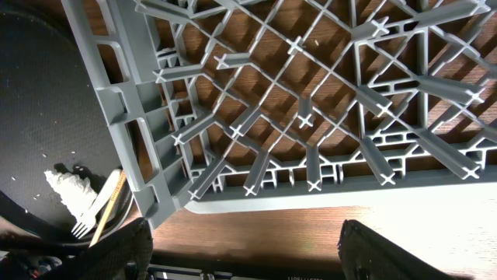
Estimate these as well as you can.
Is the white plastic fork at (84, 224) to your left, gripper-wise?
Yes.
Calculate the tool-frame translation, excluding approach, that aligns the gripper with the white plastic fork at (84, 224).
267 millimetres to the left; 225 millimetres down.
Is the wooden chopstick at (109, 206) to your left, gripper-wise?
Yes.
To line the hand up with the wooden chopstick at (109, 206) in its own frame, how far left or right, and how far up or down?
198 millimetres to the left; 166 millimetres down.
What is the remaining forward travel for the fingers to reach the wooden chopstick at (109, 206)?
About 213 millimetres.
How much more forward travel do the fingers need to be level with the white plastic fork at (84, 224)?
About 240 millimetres.
